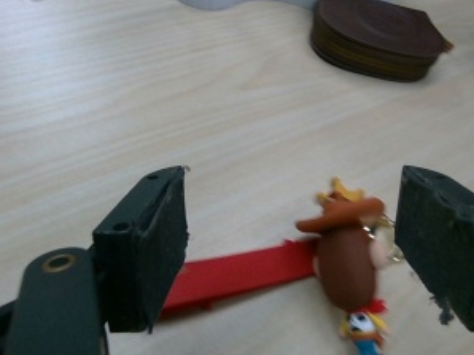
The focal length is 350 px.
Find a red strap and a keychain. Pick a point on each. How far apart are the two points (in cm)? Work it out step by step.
Red strap: pixel (245, 273), depth: about 15.2 cm
Keychain: pixel (349, 263), depth: about 13.6 cm
Offset across the image: about 4.2 cm
Depth offset = 15.2 - 13.6 = 1.6 cm
Distance = sqrt(offset across the image^2 + depth offset^2) = sqrt(4.2^2 + 1.6^2) = 4.5 cm
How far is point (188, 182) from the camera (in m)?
0.183
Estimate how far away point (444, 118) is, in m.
0.259
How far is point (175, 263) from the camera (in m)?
0.089
